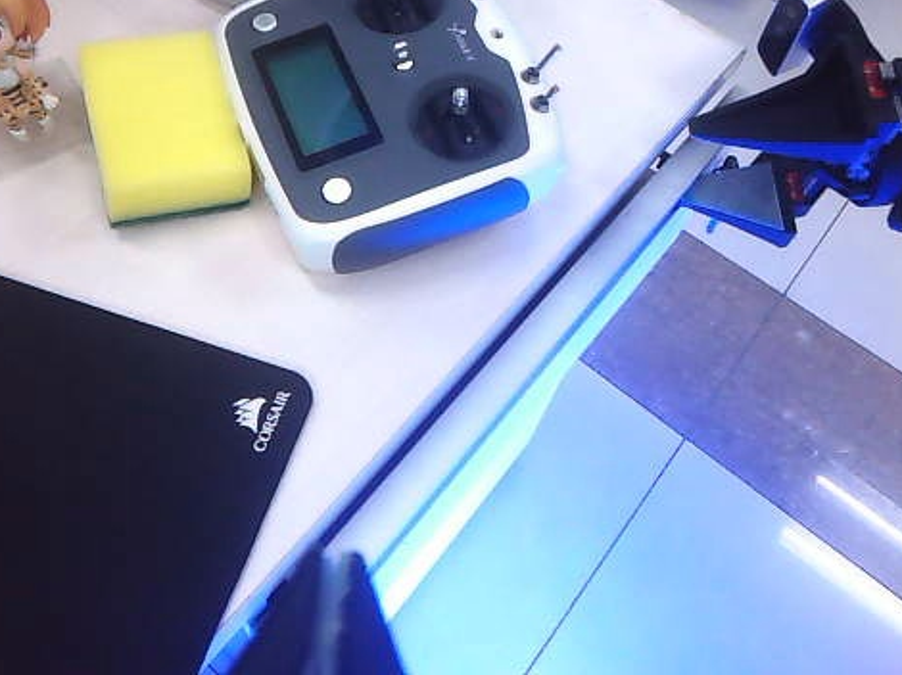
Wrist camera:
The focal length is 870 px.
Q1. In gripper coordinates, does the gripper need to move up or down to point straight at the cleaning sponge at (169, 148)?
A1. down

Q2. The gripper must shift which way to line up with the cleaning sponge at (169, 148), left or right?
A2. left

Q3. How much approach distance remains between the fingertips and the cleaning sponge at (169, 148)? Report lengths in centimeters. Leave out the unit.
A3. 32.8

